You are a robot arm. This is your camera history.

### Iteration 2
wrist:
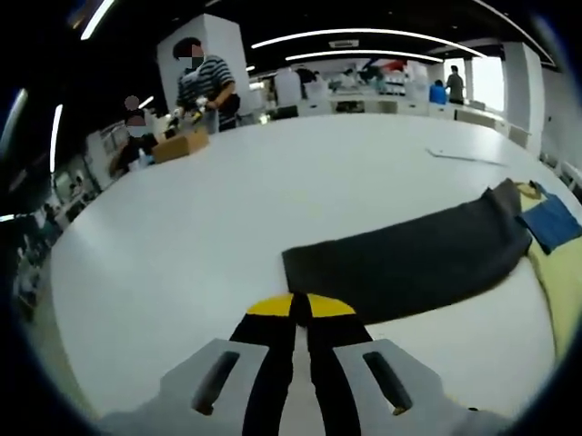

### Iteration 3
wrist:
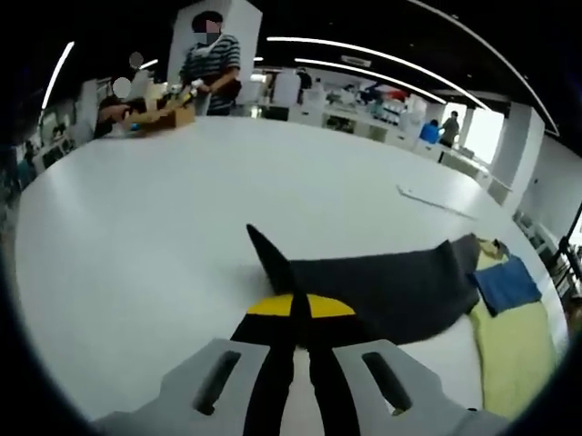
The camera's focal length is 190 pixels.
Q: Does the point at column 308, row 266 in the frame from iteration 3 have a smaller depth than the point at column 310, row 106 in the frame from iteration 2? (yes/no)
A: yes
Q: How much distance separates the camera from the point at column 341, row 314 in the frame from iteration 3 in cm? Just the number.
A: 8.8
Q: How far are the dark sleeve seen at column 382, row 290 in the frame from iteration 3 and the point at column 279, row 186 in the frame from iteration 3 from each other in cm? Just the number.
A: 25.2
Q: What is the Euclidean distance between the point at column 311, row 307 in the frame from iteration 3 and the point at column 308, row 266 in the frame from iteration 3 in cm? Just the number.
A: 10.9
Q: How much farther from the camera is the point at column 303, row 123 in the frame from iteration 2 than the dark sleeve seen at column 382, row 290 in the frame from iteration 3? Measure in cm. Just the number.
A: 57.9
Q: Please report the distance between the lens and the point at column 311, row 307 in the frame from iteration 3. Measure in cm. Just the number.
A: 9.6
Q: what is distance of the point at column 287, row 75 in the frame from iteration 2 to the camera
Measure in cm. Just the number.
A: 186.0
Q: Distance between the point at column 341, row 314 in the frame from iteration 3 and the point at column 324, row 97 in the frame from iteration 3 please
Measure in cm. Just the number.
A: 238.2
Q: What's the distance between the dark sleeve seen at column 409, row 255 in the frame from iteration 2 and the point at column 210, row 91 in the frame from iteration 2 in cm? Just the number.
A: 149.9
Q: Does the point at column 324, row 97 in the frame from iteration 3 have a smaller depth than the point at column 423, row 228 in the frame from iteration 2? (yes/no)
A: no
